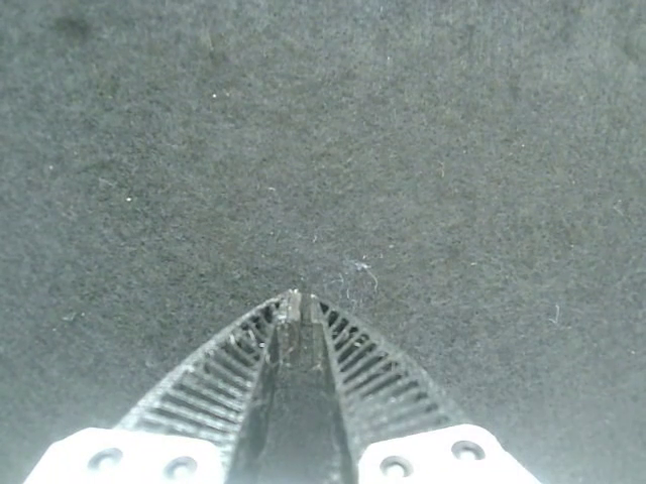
the spot at pixel (513, 112) camera distance - 0.160m
closest between the spot at pixel (287, 309) and the spot at pixel (69, 140) - The spot at pixel (287, 309)
the spot at pixel (511, 156) distance from viewpoint - 0.159m
camera depth of the spot at pixel (399, 254) - 0.154m
depth at the spot at pixel (317, 254) - 0.154m
estimated 3D distance, the spot at pixel (511, 156) to the spot at pixel (317, 254) - 0.076m
